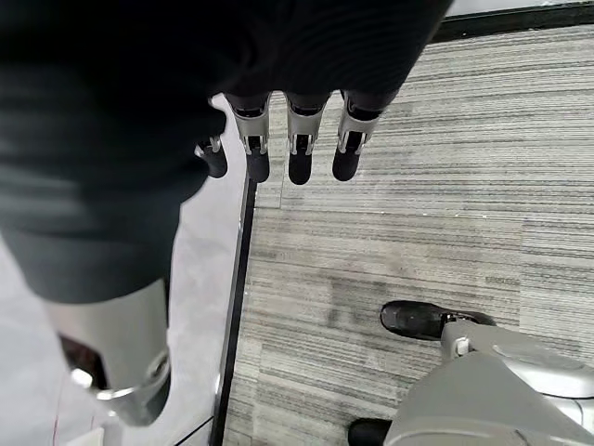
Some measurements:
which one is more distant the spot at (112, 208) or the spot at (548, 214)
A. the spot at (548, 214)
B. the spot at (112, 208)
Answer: A
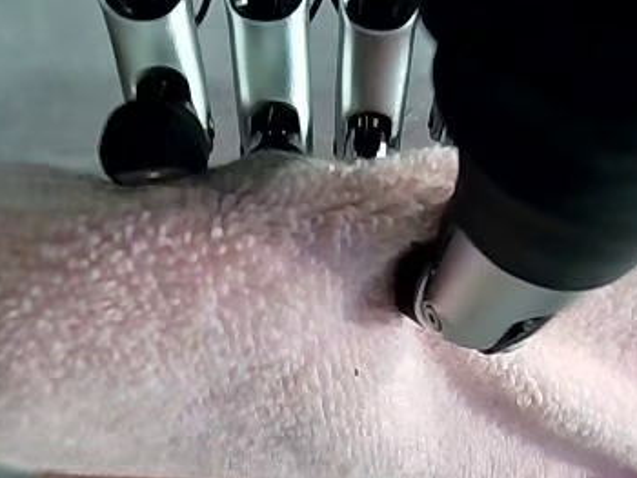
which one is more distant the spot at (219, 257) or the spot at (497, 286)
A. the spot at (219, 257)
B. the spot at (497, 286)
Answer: A
